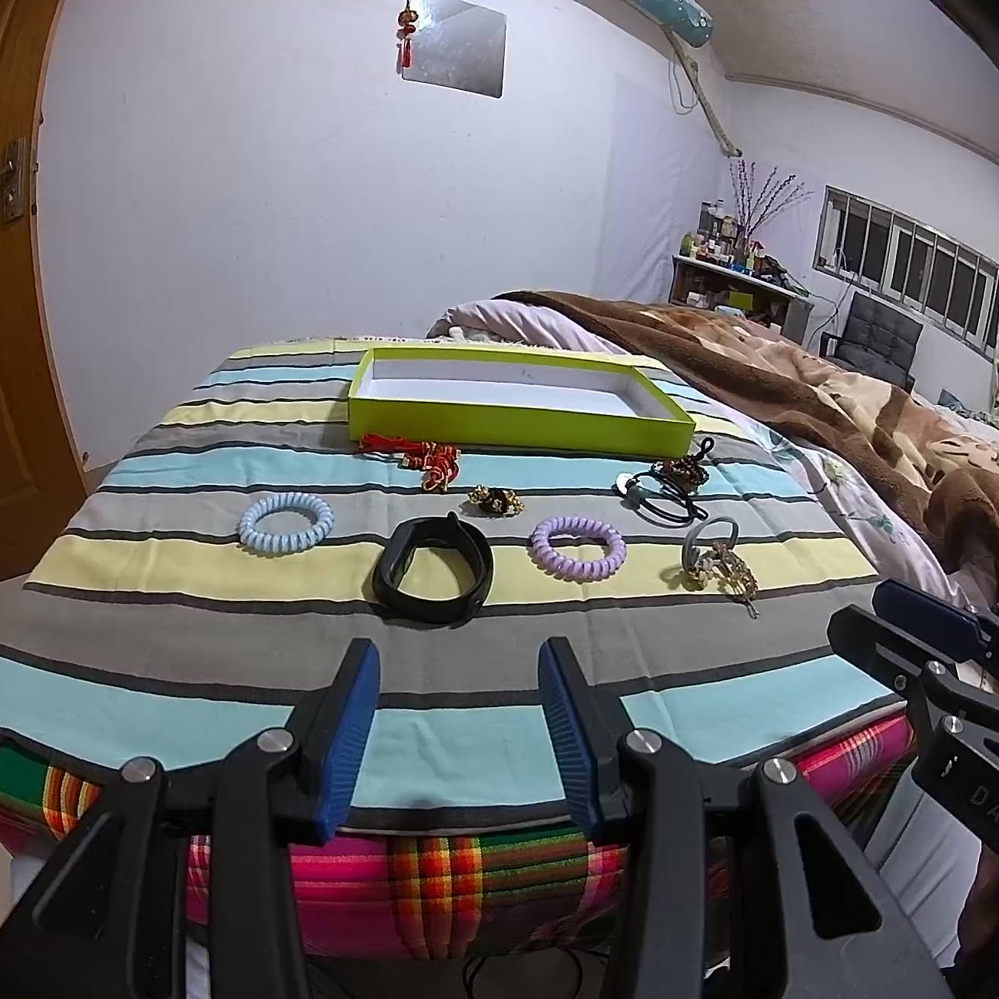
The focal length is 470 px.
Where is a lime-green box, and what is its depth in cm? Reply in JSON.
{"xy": [585, 386], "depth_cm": 47.3}
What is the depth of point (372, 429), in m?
0.34
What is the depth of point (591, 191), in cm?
154.8
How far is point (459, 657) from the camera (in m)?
0.20
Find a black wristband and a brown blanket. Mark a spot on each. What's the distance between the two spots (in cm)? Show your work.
Black wristband: at (426, 532), depth ≈ 25.1 cm
Brown blanket: at (785, 380), depth ≈ 70.0 cm
Offset in the image plane ≈ 69.6 cm
Depth offset = 70.0 - 25.1 = 44.9 cm
Total distance = sqrt(offset in the image plane^2 + depth offset^2) = sqrt(69.6^2 + 44.9^2) = 82.8 cm
